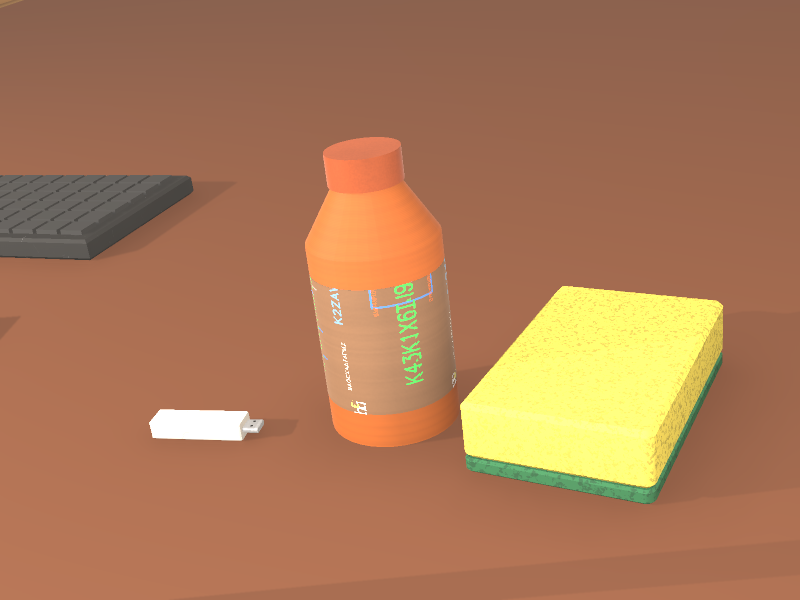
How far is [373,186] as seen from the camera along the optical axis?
1.285 ft

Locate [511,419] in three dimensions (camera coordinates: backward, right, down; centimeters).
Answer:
(-38.1, 4.0, 4.3)

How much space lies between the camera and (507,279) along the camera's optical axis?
1.849 feet

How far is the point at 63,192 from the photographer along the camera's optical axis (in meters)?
0.751

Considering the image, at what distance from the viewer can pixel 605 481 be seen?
14.76 inches

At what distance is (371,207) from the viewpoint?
15.48 inches

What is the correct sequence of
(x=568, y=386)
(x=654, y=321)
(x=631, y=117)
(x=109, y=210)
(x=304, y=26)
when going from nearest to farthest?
(x=568, y=386) → (x=654, y=321) → (x=109, y=210) → (x=631, y=117) → (x=304, y=26)

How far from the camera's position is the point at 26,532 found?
0.397m

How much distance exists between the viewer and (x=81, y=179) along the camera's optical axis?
0.777m

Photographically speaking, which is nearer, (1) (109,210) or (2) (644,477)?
(2) (644,477)

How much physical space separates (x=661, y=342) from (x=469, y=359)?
0.100m

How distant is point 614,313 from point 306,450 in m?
0.141

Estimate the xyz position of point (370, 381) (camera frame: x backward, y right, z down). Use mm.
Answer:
(-412, -12, 32)

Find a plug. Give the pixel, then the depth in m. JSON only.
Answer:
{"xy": [203, 425], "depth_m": 0.441}

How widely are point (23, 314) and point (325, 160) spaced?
0.277 meters

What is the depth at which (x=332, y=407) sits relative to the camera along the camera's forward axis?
1.430ft

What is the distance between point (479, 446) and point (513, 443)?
0.014 metres

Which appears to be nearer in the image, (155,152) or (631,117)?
(631,117)
